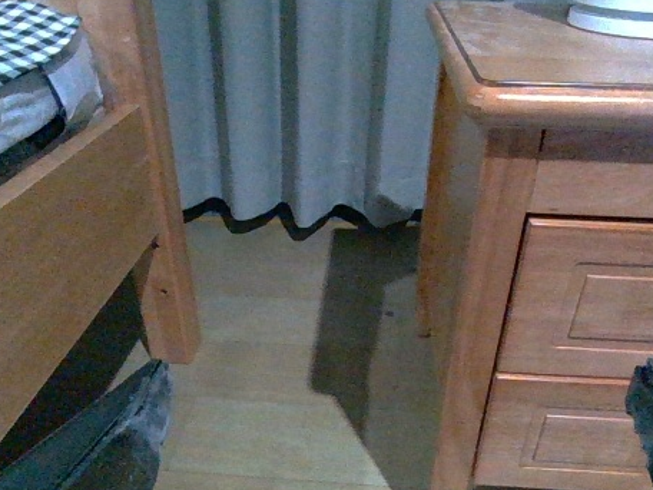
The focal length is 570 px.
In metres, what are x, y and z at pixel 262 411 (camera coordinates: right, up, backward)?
(-0.085, -0.223, -0.761)

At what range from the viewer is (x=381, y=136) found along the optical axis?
40.30 inches

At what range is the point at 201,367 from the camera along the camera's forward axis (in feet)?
2.75

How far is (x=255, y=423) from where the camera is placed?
2.440 feet

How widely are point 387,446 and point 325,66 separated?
0.63 m

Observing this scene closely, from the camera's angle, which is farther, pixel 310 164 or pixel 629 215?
pixel 310 164

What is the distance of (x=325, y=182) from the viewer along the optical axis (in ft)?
3.69

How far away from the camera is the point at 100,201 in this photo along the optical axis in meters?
0.54

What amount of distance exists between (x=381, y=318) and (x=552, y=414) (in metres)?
0.47

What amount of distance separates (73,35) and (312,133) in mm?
554

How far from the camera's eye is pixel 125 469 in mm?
84

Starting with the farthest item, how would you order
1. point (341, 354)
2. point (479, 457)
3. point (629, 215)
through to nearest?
1. point (341, 354)
2. point (479, 457)
3. point (629, 215)

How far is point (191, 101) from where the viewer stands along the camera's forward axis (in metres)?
1.06

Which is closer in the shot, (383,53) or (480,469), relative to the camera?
(480,469)

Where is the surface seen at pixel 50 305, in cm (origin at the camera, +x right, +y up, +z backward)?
(-22.2, -4.9, -46.5)

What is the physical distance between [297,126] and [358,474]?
0.61 m

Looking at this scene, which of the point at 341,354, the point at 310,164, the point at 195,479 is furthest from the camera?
the point at 310,164

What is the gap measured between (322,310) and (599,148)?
2.134 ft

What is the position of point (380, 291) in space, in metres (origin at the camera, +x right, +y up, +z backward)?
(0.096, -0.083, -1.011)

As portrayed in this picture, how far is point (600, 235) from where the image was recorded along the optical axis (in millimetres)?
395

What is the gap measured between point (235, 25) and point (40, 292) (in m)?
0.64

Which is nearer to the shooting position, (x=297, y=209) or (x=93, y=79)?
(x=93, y=79)

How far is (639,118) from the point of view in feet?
1.12
